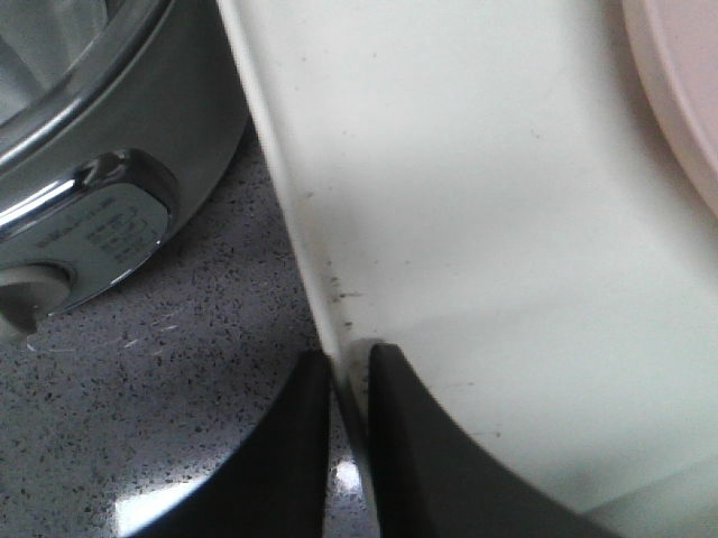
range the surface at (367, 427) to the surface at (407, 460) (metres) = 0.054
distance from the surface at (461, 437) to the surface at (647, 129) (metres) = 0.065
deeper of the surface at (367, 427) and the surface at (247, 67) = surface at (247, 67)
camera range to the surface at (63, 439) (metres) = 0.258
the surface at (488, 209) distance to camera (metres) = 0.162
estimated depth of the surface at (461, 437) (metres) = 0.081
the surface at (647, 129) observed depth (metres) = 0.101
